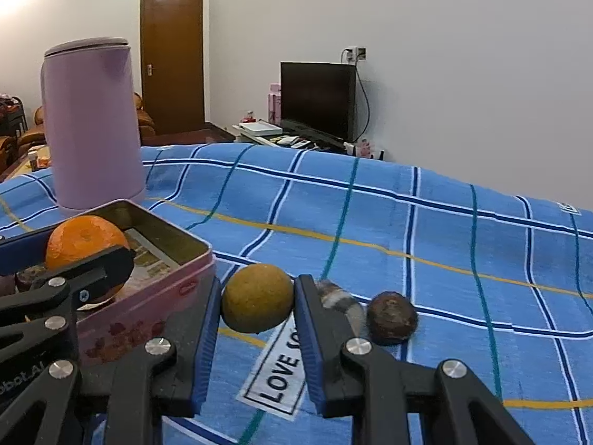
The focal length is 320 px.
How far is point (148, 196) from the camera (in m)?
0.448
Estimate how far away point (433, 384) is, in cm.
6.3
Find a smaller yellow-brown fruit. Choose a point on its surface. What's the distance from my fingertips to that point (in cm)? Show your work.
Where the fingertips would meet: pixel (256, 290), depth ≈ 12.9 cm
Smaller yellow-brown fruit: pixel (257, 298), depth ≈ 10.8 cm
Ahead = object depth − fingertip depth = 10.8 − 12.9 = -2.1 cm
Right of the fingertips ≈ 0.0 cm
Down from the fingertips ≈ -0.3 cm
Total distance = √(ahead² + right² + down²) = √((-2.1)² + 0.0² + (-0.3)²) = 2.1 cm
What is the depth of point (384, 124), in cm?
163.4
